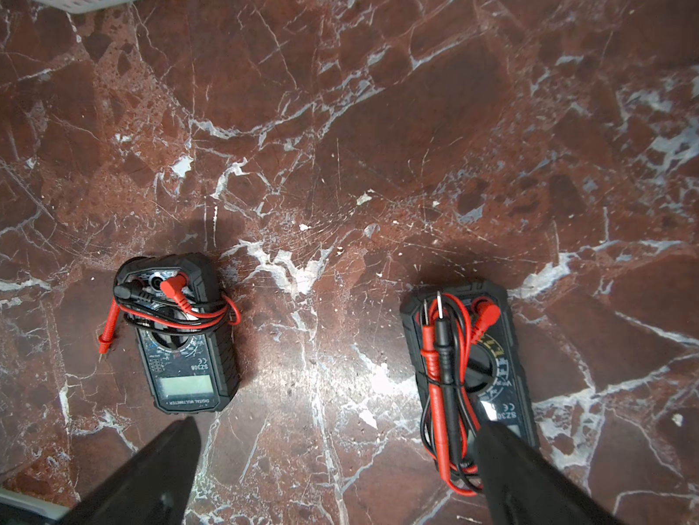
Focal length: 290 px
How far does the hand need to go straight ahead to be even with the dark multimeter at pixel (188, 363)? About 10.7 centimetres along the axis.
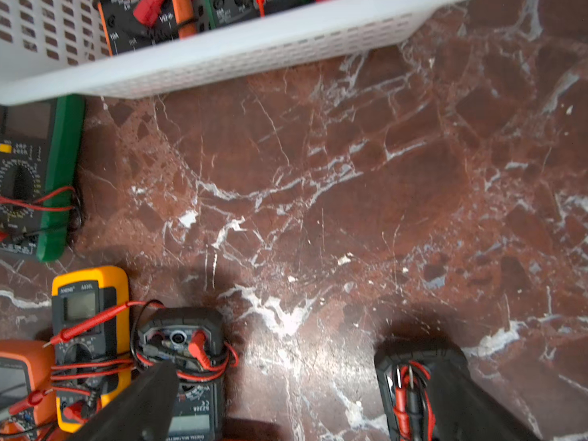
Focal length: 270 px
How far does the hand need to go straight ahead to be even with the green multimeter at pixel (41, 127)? About 22.0 centimetres along the axis.
